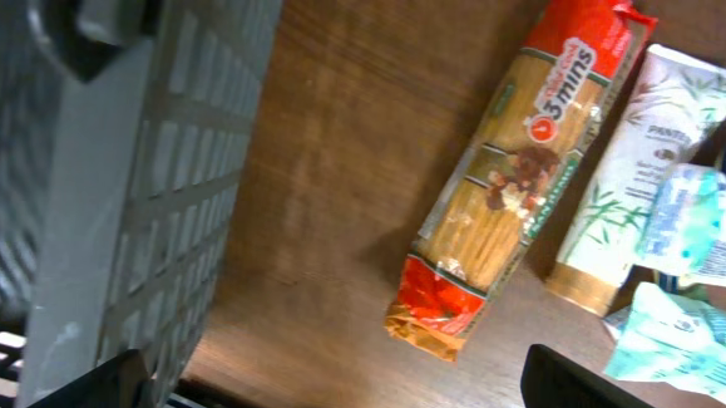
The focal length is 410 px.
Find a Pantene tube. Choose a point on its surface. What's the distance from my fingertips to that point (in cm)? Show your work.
Where the fingertips would meet: pixel (334, 371), depth ~ 9.5 cm
Pantene tube: pixel (683, 98), depth ~ 30.3 cm
Forward = object depth - fingertip depth = 30.3 - 9.5 = 20.8 cm
Right of the fingertips ~ 26.1 cm
Down from the fingertips ~ -13.0 cm
Straight-line distance = sqrt(forward**2 + right**2 + down**2) = sqrt(20.8**2 + 26.1**2 + (-13.0)**2) = 35.8 cm
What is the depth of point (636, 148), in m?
0.310
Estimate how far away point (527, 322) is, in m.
0.362
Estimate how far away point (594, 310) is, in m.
0.313
